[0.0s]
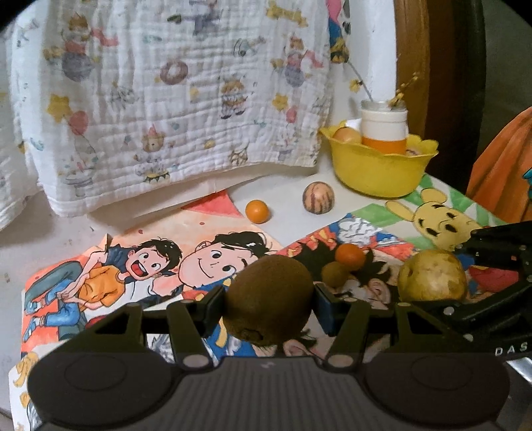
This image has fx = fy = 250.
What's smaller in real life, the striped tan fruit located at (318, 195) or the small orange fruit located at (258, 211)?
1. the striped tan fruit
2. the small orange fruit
2. the small orange fruit

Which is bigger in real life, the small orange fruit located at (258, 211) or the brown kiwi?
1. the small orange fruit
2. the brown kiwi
2. the brown kiwi

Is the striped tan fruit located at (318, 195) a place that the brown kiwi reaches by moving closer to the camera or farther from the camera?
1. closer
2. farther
2. farther

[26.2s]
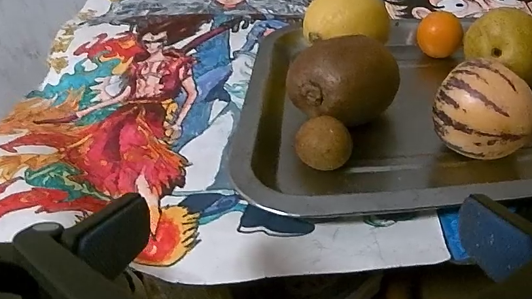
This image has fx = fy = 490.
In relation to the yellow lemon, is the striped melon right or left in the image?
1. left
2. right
2. right

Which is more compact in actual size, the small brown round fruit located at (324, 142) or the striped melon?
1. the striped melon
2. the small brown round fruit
2. the small brown round fruit

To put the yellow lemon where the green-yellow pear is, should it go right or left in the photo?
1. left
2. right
2. right

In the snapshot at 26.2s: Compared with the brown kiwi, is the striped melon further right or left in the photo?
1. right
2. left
1. right

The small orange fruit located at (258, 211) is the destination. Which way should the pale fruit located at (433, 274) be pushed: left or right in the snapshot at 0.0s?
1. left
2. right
1. left

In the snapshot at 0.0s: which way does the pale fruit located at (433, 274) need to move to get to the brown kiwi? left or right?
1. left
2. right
1. left

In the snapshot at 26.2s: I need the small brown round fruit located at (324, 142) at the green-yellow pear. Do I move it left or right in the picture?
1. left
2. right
2. right

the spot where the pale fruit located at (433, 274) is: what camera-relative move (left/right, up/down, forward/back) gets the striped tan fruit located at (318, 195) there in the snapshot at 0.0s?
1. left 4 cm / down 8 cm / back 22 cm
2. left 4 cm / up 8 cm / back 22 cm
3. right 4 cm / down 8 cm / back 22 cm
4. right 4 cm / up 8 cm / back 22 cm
3. right 4 cm / down 8 cm / back 22 cm

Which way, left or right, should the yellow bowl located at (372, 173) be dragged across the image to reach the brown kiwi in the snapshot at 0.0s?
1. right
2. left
2. left

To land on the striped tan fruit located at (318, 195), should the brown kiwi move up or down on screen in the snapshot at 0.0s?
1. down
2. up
2. up

